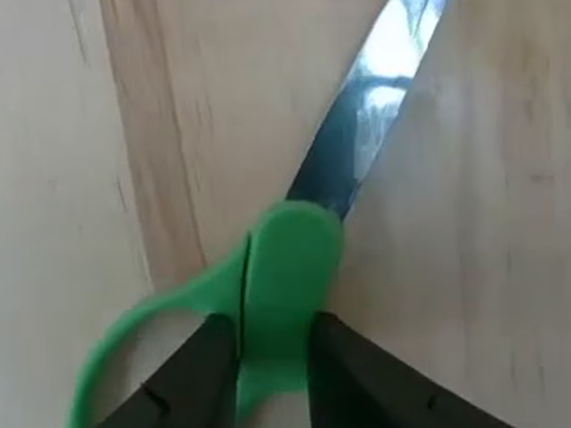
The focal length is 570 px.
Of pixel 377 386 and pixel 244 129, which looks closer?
pixel 377 386

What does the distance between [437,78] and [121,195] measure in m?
0.062

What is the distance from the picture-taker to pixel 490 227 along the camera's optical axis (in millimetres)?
111

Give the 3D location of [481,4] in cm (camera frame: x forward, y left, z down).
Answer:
(10.8, -3.4, -3.7)

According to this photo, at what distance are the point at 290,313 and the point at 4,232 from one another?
0.188ft

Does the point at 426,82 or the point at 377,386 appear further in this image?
the point at 426,82

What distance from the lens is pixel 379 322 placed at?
0.111 m

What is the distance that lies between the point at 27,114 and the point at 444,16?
7.9cm

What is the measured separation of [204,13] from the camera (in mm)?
105

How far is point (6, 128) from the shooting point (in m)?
0.104

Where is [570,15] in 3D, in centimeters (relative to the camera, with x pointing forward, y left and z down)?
(10.9, -5.0, -3.5)

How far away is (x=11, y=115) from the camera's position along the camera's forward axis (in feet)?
0.343

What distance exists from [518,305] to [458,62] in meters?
0.046

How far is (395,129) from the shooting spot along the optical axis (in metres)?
0.109

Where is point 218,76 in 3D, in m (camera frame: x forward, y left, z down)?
(0.106, 0.013, -0.025)

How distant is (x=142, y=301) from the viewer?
0.352 feet

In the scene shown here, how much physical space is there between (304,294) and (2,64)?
0.071 metres

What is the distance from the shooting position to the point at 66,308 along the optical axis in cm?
10.8

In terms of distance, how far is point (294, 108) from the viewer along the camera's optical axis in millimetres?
107
